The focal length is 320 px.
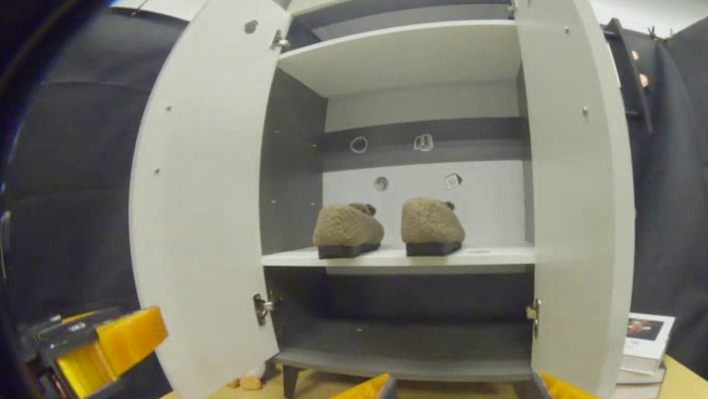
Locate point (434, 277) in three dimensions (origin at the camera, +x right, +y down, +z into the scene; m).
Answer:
(0.171, 0.193, 0.646)

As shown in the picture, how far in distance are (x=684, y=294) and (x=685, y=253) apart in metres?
0.171

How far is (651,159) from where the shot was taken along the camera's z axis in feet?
2.186

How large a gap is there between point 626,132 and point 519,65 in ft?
1.737

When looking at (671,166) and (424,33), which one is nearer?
(424,33)

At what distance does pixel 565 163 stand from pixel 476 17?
0.577 meters

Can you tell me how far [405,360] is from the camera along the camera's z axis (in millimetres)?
433

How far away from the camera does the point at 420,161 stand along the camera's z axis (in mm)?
721

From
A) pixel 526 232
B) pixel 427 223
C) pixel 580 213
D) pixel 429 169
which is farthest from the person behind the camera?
pixel 429 169

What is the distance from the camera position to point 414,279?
664 mm

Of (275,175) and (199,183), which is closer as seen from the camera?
(199,183)

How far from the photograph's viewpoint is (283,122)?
0.651 metres

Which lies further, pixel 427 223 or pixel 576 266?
pixel 427 223

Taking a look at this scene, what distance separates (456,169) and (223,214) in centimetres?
49.6

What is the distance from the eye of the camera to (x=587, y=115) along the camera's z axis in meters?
0.174

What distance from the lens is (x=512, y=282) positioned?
1.878 ft

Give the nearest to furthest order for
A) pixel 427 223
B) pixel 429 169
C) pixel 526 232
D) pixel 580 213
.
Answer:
1. pixel 580 213
2. pixel 427 223
3. pixel 526 232
4. pixel 429 169

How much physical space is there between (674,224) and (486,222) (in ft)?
2.298

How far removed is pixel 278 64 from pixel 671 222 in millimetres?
1214

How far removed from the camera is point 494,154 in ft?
2.131

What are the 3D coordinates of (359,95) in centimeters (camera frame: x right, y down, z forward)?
(-0.3, -31.2, 80.2)

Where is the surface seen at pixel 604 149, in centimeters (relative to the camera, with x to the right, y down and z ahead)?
(14.9, -4.4, 14.8)

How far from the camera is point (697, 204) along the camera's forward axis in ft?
1.830
